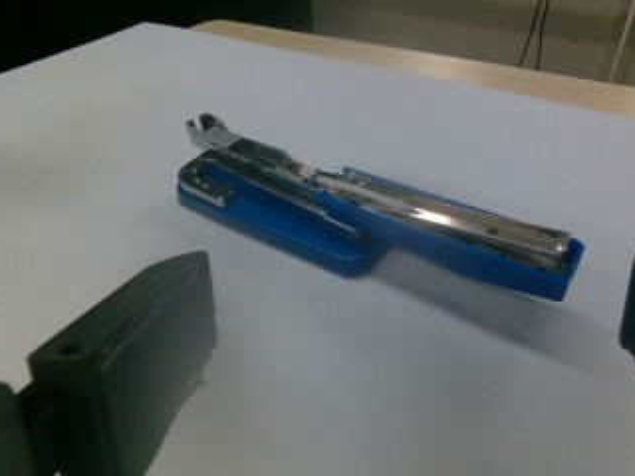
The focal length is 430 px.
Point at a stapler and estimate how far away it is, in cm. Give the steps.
Pixel: (334, 217)
Edges: (356, 273), (387, 181)
Span in pixels = √((387 - 356)² + (273 - 181)²) = 97 px
Physical span ≈ 4.4 cm
Depth = focal length · physical span / span in pixels = 430 · 4.4 / 97 = 19.5 cm
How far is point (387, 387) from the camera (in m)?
0.159
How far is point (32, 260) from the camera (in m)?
0.222
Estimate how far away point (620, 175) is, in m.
0.244
